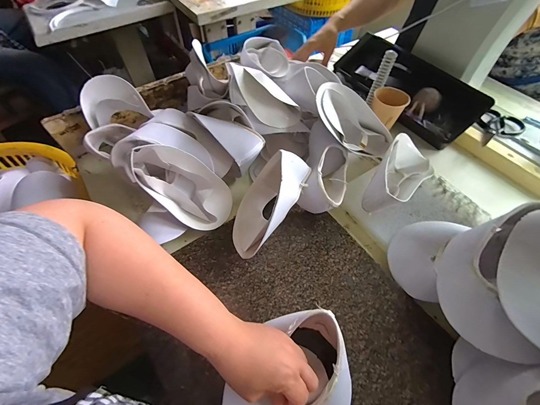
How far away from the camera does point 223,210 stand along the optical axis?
0.473m

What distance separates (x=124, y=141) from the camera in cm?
43.3

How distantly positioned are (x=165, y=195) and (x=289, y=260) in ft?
0.782

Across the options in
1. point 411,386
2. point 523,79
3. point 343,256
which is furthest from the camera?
point 523,79

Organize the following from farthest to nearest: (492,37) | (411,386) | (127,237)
(492,37)
(411,386)
(127,237)

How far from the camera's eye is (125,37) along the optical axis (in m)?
1.218

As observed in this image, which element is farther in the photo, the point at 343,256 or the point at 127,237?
the point at 343,256

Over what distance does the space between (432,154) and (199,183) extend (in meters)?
0.496

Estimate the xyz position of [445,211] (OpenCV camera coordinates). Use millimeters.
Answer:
(308, 15, 453)

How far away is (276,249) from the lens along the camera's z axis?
1.394 ft

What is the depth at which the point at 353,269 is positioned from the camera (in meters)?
0.406

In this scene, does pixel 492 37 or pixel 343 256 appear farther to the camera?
pixel 492 37

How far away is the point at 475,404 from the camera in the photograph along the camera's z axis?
0.967 feet

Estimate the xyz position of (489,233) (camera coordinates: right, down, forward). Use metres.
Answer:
(0.277, 0.039, 0.325)

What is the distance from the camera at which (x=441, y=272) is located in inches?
13.78

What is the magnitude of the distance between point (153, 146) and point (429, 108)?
1.879 feet

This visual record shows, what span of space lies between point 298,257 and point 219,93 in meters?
0.337

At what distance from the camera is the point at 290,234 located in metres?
0.439

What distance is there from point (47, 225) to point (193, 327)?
0.163 metres

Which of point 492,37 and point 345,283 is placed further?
point 492,37

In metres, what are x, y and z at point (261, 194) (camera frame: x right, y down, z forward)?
(-0.015, -0.013, 0.459)

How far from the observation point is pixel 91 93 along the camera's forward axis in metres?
0.463

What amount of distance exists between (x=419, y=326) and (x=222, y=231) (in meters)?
0.327
